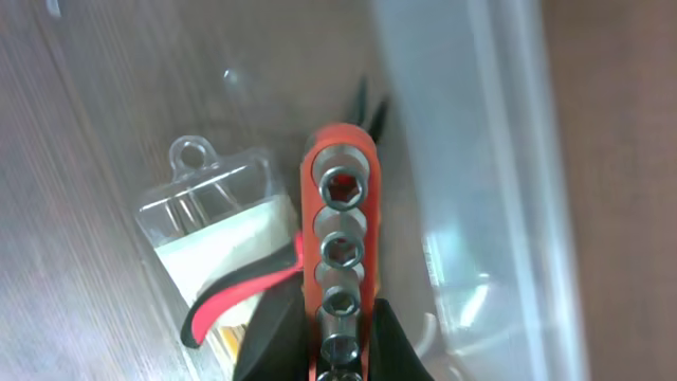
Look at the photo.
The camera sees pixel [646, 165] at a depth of 9 inches.
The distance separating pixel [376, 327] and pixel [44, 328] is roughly 8 inches.
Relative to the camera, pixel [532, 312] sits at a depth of 9 inches.
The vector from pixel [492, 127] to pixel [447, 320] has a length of 5 inches.
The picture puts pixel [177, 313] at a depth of 8 inches.
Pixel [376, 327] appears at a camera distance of 3 inches.
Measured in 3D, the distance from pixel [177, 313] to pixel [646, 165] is 13 inches.
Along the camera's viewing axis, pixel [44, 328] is 7 inches out.
